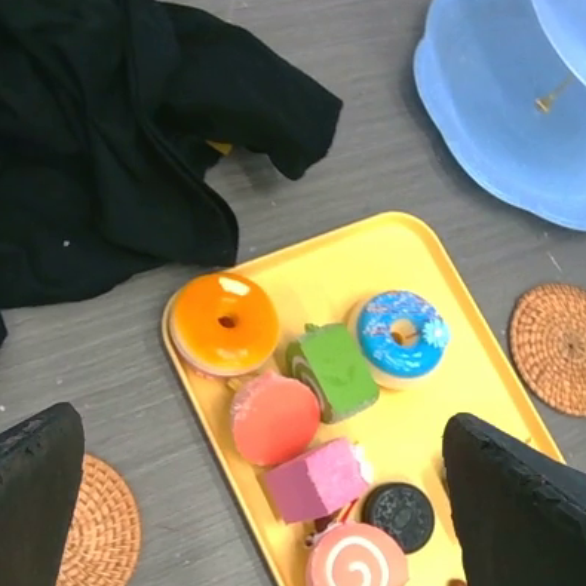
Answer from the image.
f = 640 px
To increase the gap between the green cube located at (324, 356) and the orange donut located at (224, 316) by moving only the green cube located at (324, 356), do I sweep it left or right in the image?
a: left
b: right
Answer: b: right
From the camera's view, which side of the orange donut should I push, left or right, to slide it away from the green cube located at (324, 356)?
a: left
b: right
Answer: b: right
